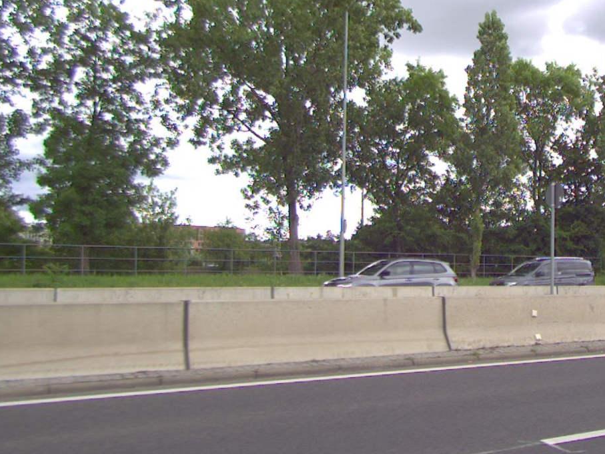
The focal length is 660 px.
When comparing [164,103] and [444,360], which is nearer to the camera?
[444,360]

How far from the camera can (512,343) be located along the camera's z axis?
9.17m

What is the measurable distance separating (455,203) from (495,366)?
34.4 metres

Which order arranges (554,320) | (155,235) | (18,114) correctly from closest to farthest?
(554,320) < (18,114) < (155,235)

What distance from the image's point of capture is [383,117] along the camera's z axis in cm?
3724

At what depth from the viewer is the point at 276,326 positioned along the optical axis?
836 centimetres

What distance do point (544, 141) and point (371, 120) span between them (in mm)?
12504

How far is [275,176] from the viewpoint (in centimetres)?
3391

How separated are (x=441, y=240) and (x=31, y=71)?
906 inches

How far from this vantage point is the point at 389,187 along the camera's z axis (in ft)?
125

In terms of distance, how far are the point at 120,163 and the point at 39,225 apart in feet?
13.7

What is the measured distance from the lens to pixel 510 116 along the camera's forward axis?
30911 millimetres

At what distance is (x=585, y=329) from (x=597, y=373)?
2885mm

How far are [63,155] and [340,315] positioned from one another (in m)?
25.8

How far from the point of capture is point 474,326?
9.27 meters

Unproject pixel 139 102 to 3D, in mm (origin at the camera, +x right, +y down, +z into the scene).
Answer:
(-7548, -5684, 34001)

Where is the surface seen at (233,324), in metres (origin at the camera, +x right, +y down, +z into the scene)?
(-0.79, 1.12, 8.19)

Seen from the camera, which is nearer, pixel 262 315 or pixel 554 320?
pixel 262 315

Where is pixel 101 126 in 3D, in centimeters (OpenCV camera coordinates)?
(-877, -434, 3246)

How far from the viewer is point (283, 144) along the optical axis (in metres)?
34.1

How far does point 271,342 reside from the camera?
8.27m

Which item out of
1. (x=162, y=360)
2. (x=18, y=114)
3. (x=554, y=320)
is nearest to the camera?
(x=162, y=360)

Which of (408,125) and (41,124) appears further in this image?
(408,125)
